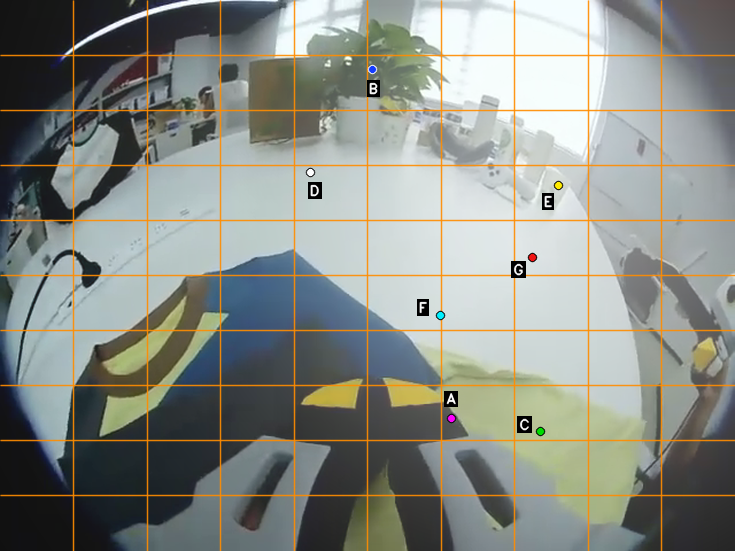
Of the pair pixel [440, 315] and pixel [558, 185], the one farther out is pixel [558, 185].
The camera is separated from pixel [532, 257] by 26.1 cm.
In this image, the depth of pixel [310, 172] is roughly 36.9 cm.
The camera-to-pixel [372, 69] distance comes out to 41.9 cm.
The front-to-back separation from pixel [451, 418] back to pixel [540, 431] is 4.0 cm.
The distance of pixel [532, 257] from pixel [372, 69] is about 52.6 cm.
